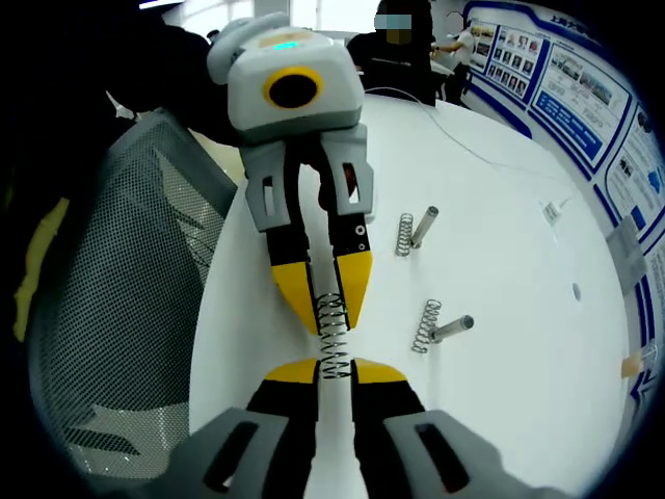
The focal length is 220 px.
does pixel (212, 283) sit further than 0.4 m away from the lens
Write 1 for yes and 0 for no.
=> 0
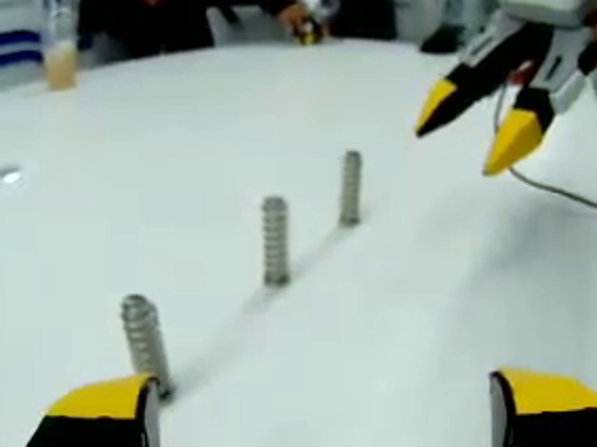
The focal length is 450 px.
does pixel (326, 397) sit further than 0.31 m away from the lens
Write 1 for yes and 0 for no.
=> 0
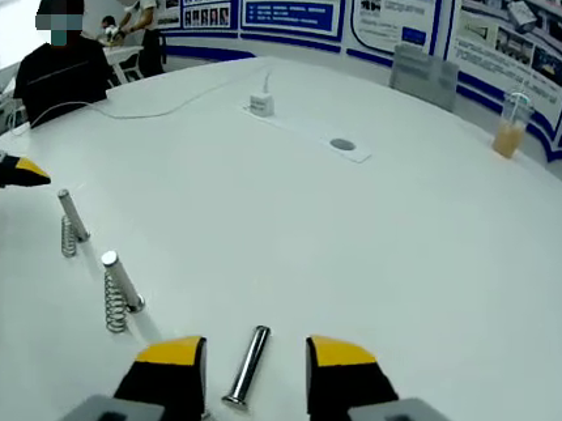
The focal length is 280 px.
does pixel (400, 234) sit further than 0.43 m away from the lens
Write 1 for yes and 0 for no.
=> 0
